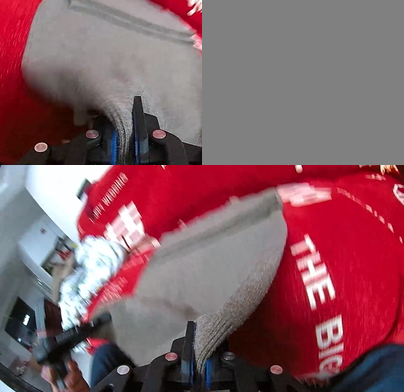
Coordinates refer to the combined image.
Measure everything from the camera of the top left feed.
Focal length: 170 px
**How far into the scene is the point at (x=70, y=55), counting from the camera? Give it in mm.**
229mm.

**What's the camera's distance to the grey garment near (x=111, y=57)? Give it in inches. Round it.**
10in.

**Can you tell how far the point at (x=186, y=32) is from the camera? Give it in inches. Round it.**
16in.

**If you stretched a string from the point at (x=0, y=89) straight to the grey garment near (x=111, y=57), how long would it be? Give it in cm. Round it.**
17cm.

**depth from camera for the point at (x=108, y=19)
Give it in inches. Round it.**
12in.

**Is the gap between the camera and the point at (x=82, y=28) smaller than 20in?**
Yep.

